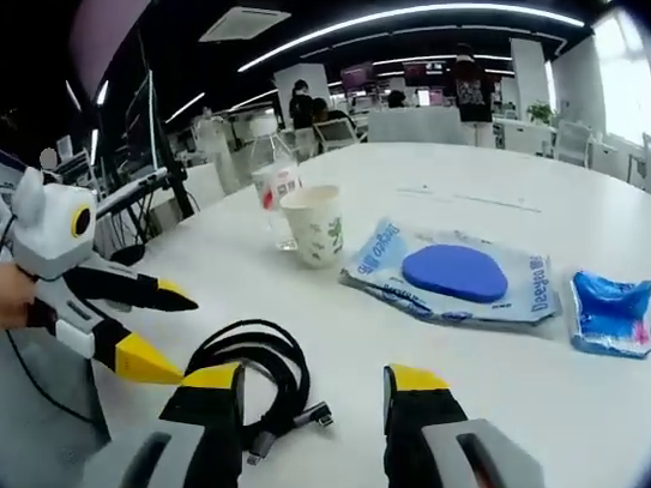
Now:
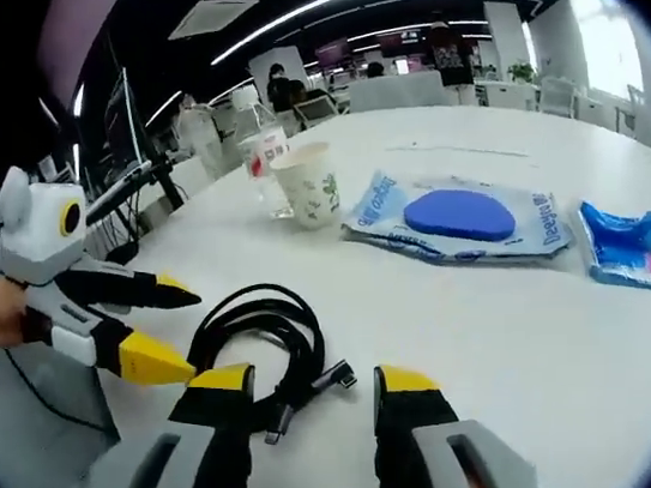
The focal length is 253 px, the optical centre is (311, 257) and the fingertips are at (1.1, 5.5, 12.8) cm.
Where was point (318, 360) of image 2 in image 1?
[302, 397]
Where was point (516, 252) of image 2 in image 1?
[501, 317]
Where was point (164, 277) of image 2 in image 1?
[166, 282]
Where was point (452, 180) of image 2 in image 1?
[455, 235]
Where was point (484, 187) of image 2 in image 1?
[485, 245]
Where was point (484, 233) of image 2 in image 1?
[475, 294]
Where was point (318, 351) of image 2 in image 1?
[303, 389]
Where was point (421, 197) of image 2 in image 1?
[421, 249]
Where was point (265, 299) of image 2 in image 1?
[258, 332]
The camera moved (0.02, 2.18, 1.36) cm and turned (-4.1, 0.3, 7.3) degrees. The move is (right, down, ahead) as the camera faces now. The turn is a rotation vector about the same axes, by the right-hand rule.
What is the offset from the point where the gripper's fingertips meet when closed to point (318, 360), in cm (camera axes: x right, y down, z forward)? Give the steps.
Same point in image 1: (302, 397)
Lens distortion: too large to triangulate
Depth ≈ 14.1 cm
Right of the camera ≈ 0.4 cm
Down from the camera ≈ 6.1 cm
Offset = (right, down, depth) − fingertips = (0.4, 6.1, 14.1) − (1.1, 5.5, 12.8) = (-0.7, 0.6, 1.3) cm
Between the fingers? maybe
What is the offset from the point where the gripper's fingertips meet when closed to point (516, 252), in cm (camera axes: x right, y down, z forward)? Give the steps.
Same point in image 1: (501, 317)
Lens distortion: too large to triangulate
Depth ≈ 14.9 cm
Right of the camera ≈ 15.8 cm
Down from the camera ≈ -0.4 cm
Offset = (right, down, depth) − fingertips = (15.8, -0.4, 14.9) − (1.1, 5.5, 12.8) = (14.7, -5.9, 2.1) cm
Between the fingers? no
